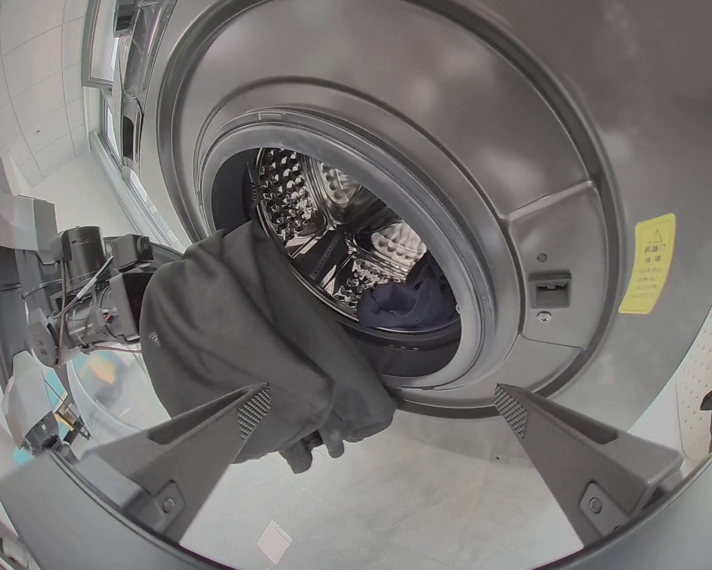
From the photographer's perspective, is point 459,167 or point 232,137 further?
point 232,137

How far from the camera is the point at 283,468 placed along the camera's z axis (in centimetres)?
58.3

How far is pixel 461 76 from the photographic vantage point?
6.3 cm

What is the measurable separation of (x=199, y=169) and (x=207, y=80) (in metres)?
0.089

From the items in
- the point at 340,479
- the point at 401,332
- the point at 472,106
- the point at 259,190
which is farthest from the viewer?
the point at 340,479

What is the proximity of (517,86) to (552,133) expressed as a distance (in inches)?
0.81

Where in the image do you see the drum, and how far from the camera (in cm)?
(338, 216), 56.3 cm

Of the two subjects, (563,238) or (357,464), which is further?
(357,464)

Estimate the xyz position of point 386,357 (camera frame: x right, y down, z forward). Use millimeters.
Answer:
(41, 100, 328)

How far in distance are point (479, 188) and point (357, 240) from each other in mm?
504

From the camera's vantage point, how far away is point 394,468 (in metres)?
0.467

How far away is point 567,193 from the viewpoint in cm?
6.9

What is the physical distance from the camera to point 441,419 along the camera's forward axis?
295mm

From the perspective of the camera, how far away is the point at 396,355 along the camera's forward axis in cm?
32.4

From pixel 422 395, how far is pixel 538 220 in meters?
0.264

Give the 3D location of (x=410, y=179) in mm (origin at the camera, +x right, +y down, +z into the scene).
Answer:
(25, -49, 104)

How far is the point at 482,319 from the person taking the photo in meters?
0.141

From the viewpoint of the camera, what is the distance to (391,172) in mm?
106
